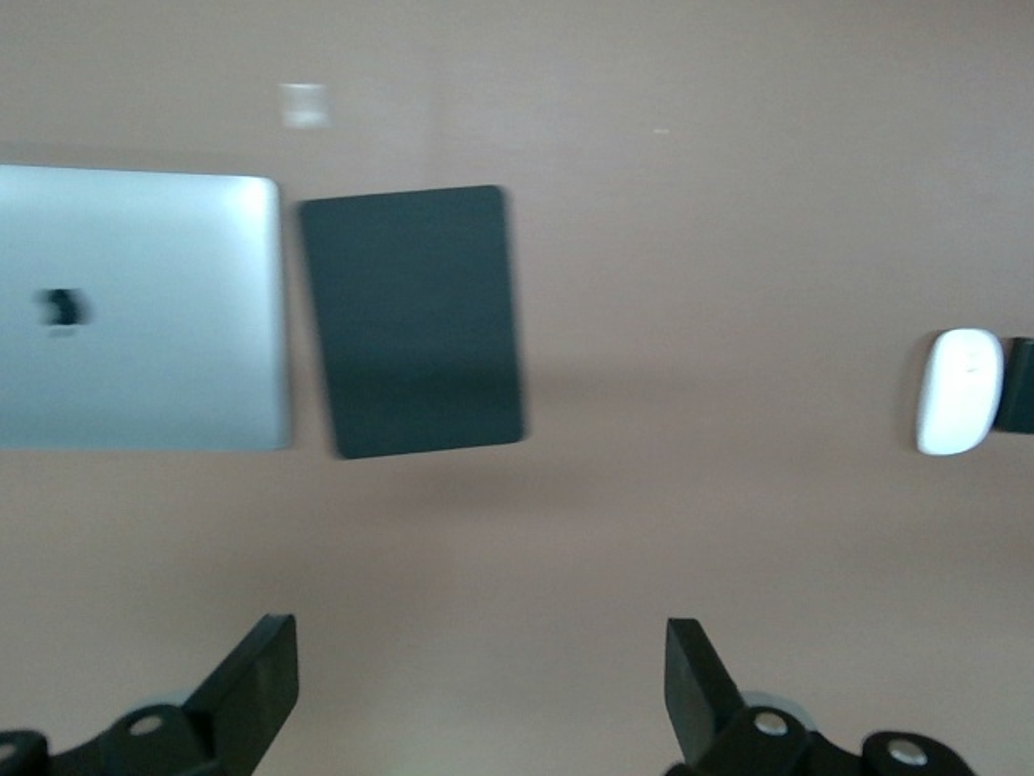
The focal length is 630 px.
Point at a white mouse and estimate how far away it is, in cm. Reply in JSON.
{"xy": [960, 395], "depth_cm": 53.3}
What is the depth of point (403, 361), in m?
0.505
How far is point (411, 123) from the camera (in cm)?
46.4
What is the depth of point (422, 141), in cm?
46.8
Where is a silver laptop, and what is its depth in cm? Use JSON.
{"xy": [141, 282], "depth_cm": 46.4}
